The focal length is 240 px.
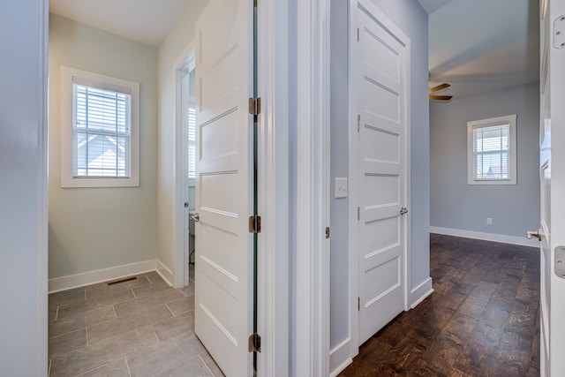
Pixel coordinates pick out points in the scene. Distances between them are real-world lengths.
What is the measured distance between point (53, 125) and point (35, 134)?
260cm

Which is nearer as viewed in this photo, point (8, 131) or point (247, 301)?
point (8, 131)

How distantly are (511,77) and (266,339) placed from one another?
5453 mm

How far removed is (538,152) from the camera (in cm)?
405

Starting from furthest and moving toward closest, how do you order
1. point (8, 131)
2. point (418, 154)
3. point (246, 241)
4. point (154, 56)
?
point (154, 56) → point (418, 154) → point (246, 241) → point (8, 131)

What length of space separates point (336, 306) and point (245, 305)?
0.55 metres

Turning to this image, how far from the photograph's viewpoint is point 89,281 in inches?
106

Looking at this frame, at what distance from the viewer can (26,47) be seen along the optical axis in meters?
0.62

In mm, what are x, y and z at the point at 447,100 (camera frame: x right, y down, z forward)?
(2687, -1441, 3916)

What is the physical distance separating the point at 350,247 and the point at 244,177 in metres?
0.80

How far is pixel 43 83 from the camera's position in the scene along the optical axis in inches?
25.6

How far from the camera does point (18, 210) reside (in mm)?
616

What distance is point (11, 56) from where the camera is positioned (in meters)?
0.60

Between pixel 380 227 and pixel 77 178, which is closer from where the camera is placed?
pixel 380 227

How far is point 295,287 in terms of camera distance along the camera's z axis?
4.11 feet

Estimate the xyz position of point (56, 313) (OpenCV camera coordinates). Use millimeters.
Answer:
(-1953, 1086, 2078)

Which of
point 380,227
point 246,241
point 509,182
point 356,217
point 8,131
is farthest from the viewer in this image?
point 509,182

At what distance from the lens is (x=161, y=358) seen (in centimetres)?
157

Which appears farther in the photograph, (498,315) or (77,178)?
(77,178)

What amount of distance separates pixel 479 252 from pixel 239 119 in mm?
4561

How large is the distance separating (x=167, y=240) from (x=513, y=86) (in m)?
6.26

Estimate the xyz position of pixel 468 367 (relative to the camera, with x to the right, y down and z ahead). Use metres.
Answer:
(1.14, 1.10, 1.48)

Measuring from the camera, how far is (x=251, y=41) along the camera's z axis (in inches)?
48.6
